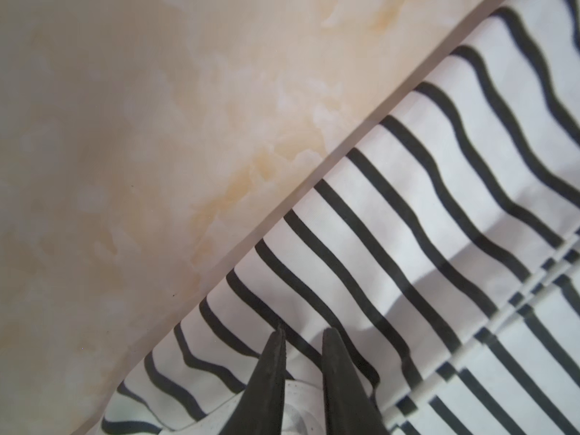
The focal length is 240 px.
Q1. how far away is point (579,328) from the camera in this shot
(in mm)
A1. roughly 93 mm

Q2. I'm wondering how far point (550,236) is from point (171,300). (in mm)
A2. roughly 164 mm

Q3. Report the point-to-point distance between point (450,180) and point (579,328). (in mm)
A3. roughly 76 mm

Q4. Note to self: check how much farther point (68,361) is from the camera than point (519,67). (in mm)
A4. roughly 53 mm

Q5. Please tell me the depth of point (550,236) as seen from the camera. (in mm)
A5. roughly 86 mm

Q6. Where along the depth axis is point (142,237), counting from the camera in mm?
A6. roughly 124 mm

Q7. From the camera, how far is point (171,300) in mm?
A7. roughly 127 mm

